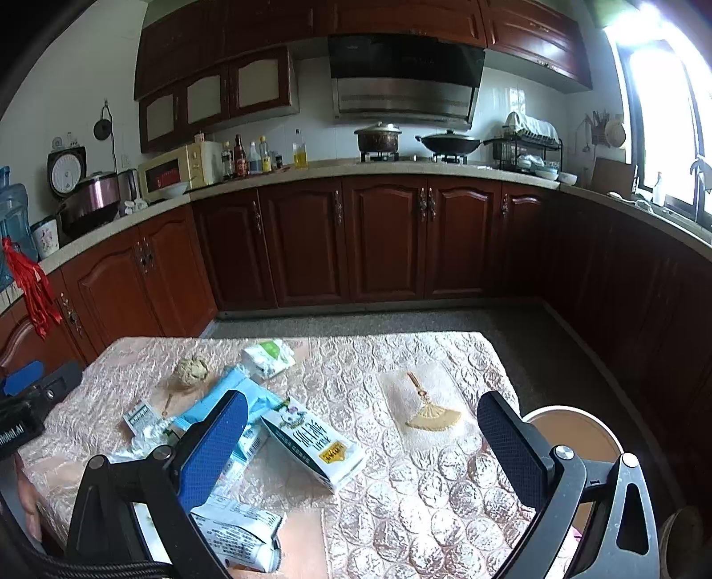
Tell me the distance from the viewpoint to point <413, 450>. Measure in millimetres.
279 mm
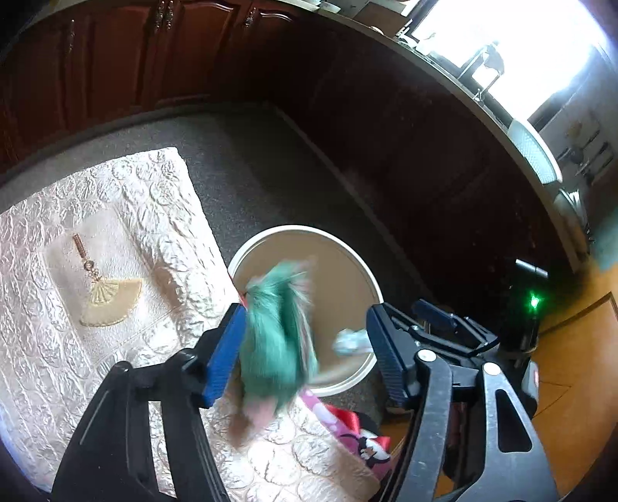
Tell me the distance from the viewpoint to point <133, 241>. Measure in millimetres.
185 mm
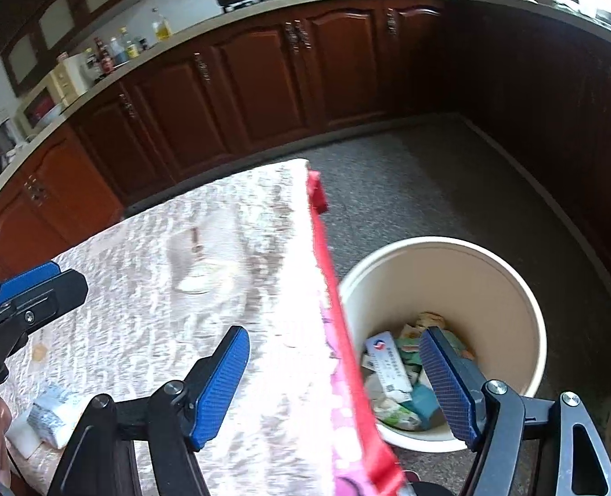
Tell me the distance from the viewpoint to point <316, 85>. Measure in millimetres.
1144 mm
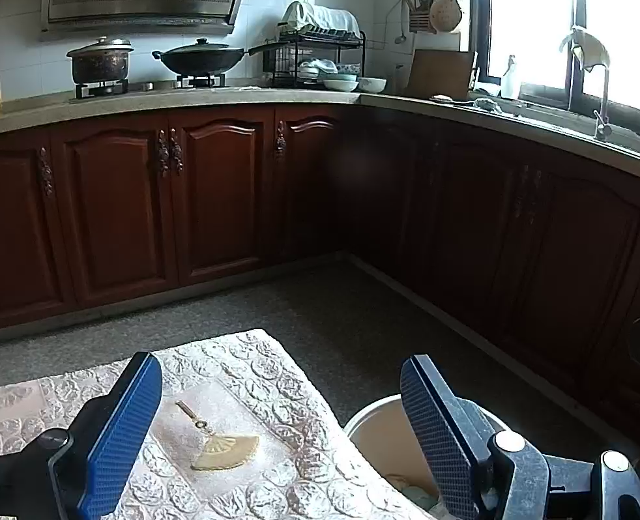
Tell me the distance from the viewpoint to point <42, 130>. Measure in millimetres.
978 mm
